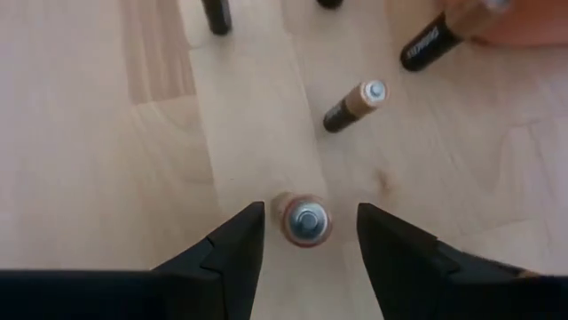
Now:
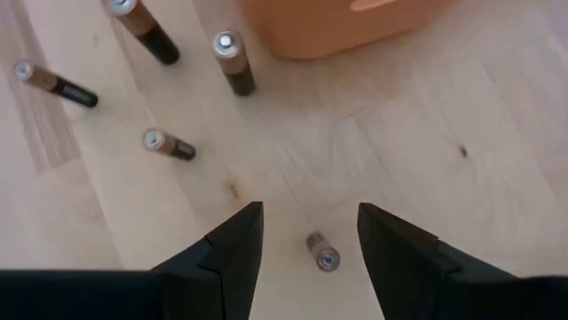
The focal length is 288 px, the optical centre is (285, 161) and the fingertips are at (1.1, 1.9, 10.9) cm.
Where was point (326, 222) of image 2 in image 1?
[480, 239]
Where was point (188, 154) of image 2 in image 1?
[335, 125]
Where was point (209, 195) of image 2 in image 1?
[351, 181]
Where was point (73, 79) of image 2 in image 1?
out of view
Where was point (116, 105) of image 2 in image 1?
[251, 40]
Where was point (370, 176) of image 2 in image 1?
[535, 200]
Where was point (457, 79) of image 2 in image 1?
out of view
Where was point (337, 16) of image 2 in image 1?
out of view
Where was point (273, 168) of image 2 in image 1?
[432, 165]
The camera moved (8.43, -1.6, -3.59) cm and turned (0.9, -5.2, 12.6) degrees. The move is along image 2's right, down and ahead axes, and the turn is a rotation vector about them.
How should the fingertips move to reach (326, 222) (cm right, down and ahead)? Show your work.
Match in image 1: (480, 239)
Lens distortion: small
With the camera's turn undone = (480, 239) rotated by (-0.9, 5.2, -12.6) degrees = (536, 199)
Parallax in x = 536 - 326 = 210 px
Pixels from centre = 536 - 285 = 251 px
Depth = (focal length * move right - pixels from centre * move ahead) / parallax = (288 * 8.43 - 251 * (-3.59)) / 210 = (2427.84 - (-901.09)) / 210 = 3328.93 / 210 = 15.9 cm
Right of the camera = (x - centre x) * depth / focal length = (326 - 285) * 15.9 / 288 = 2.3 cm
Down from the camera = (y - centre y) * depth / focal length = (222 - 161) * 15.9 / 288 = 3.4 cm
Offset = (right, down, depth) - fingertips = (2.3, 3.4, 15.9) - (1.1, 1.9, 10.9) = (1.2, 1.5, 5.0) cm
Is that point where the fingertips would close? no
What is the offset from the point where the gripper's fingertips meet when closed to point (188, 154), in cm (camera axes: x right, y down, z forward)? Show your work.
Match in image 1: (335, 125)
Lens distortion: small
With the camera's turn undone = (335, 125) rotated by (-0.9, 5.2, -12.6) degrees = (353, 116)
Parallax in x = 353 - 188 = 165 px
Pixels from centre = 353 - 285 = 68 px
Depth = (focal length * move right - pixels from centre * move ahead) / parallax = (288 * 8.43 - 68 * (-3.59)) / 165 = (2427.84 - (-244.12)) / 165 = 2671.96 / 165 = 16.2 cm
Right of the camera = (x - centre x) * depth / focal length = (188 - 285) * 16.2 / 288 = -5.5 cm
Down from the camera = (y - centre y) * depth / focal length = (154 - 161) * 16.2 / 288 = -0.4 cm
Offset = (right, down, depth) - fingertips = (-5.5, -0.4, 16.2) - (1.1, 1.9, 10.9) = (-6.6, -2.3, 5.3) cm
Is that point where the fingertips would close? no
